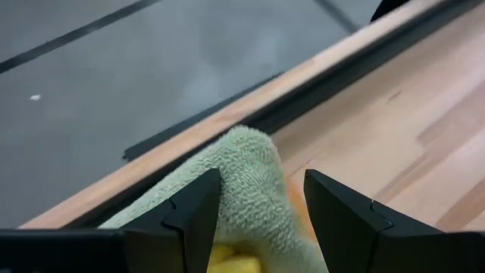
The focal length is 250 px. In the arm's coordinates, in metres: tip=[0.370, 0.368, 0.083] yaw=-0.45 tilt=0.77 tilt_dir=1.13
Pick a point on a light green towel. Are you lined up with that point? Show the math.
Light green towel: pixel (246, 186)
Going straight down, the gripper lands at: (266, 181)
Offset right in the picture ≈ -0.009 m
Offset up in the picture ≈ -0.004 m
Picture right, in the arm's axes = (cos(yaw), sin(yaw)) = (cos(-0.45), sin(-0.45)) = (0.900, -0.435)
Picture up, in the arm's axes = (-sin(yaw), cos(yaw)) = (0.435, 0.900)
Move = offset right * picture right + offset up * picture up = -0.009 * (0.900, -0.435) + (-0.004) * (0.435, 0.900) = (-0.010, 0.000) m
New position = tip + move = (0.370, 0.368) + (-0.010, 0.000) = (0.360, 0.368) m
Length of the move = sqrt((-0.010)^2 + 0.000^2) = 0.010 m
Lined up (within 0.02 m)? 0.010 < 0.02, so yes
